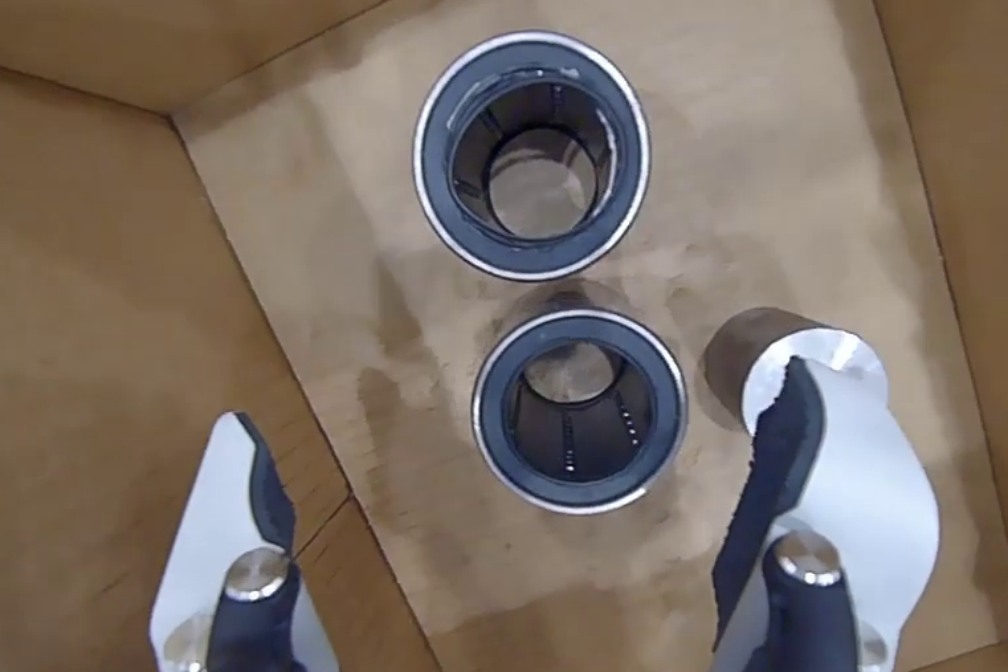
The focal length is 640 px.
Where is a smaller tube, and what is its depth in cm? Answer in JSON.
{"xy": [580, 410], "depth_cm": 20.5}
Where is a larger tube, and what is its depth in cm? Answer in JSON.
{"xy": [530, 155], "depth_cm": 19.5}
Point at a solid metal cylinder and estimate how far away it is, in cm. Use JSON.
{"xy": [739, 362], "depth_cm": 17.4}
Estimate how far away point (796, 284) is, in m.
0.20
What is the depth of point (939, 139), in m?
0.17
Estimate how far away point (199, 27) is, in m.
0.16
